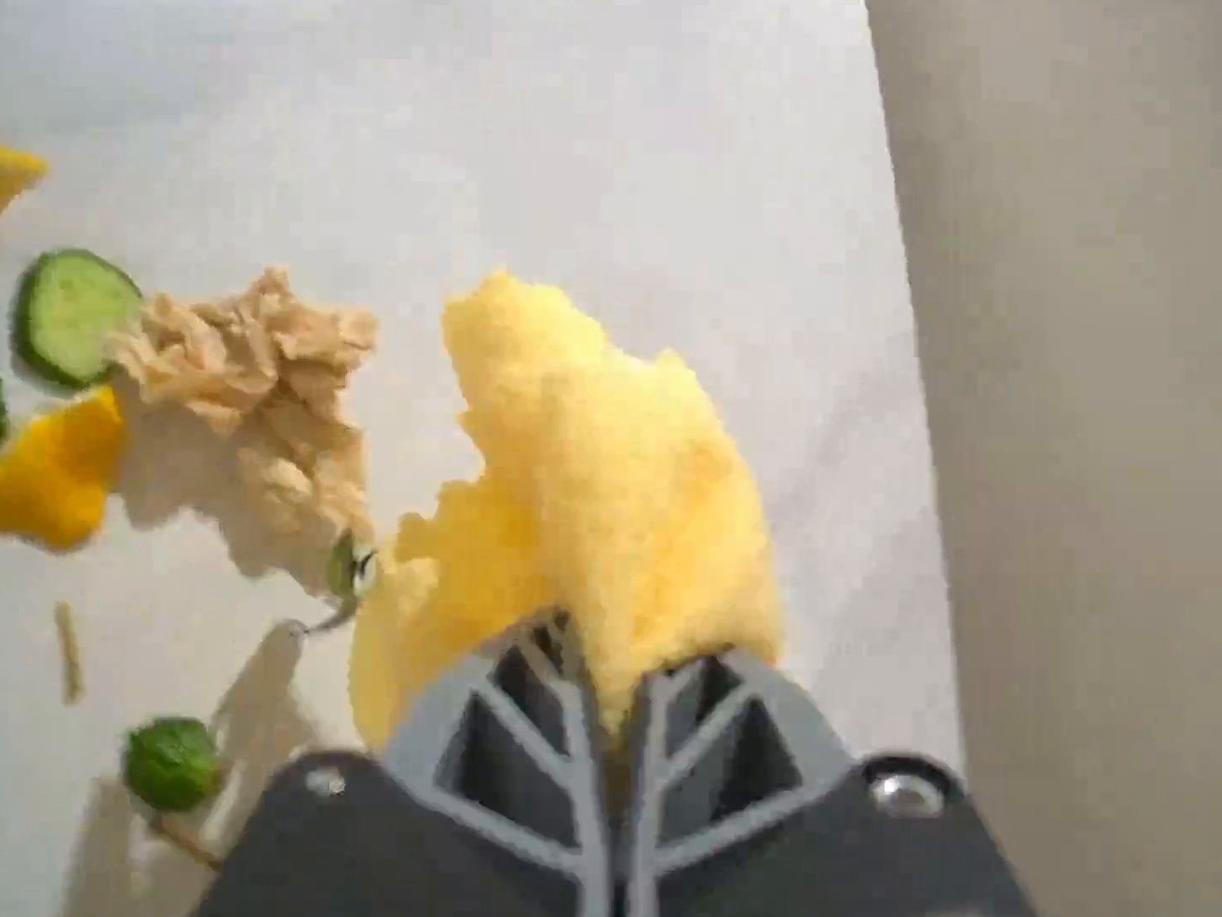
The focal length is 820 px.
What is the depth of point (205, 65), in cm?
21.1
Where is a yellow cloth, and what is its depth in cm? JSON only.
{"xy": [614, 505], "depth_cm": 10.0}
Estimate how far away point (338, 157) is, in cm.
24.7
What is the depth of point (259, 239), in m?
0.22
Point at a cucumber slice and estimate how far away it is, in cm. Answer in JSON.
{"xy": [80, 301], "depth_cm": 17.1}
